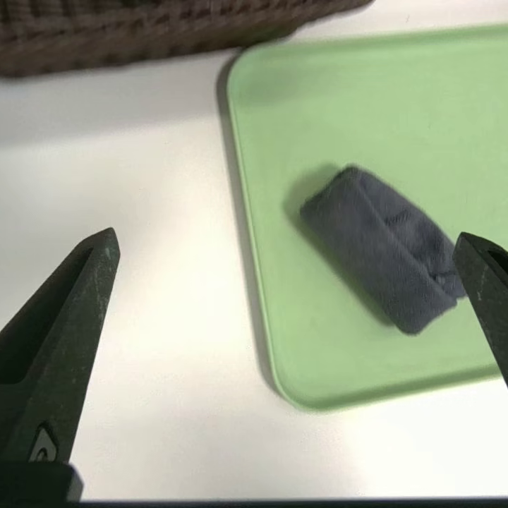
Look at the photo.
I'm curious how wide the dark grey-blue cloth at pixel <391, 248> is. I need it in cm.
The width of the dark grey-blue cloth at pixel <391, 248> is 6.2 cm.
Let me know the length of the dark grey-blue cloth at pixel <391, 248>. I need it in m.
A ruler laid along the dark grey-blue cloth at pixel <391, 248> would read about 0.113 m.
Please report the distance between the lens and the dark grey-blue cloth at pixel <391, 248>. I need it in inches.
Measured from the camera, the dark grey-blue cloth at pixel <391, 248> is 11.4 in away.
